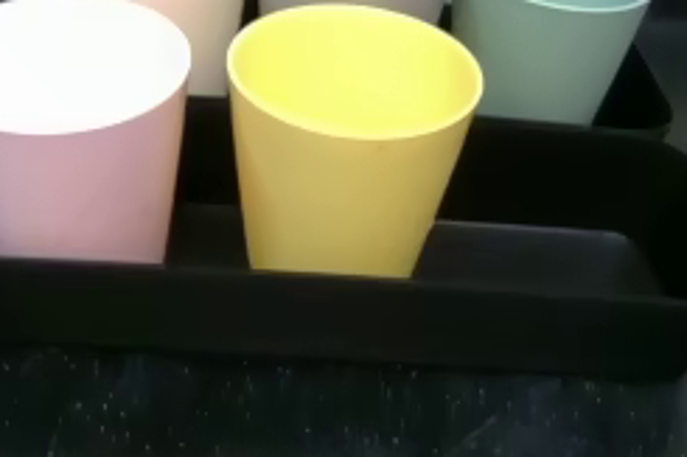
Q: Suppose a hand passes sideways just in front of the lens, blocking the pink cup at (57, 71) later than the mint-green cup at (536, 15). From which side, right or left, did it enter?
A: right
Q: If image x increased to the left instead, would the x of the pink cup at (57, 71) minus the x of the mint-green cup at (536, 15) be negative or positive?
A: positive
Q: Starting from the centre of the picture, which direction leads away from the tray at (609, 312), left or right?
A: left
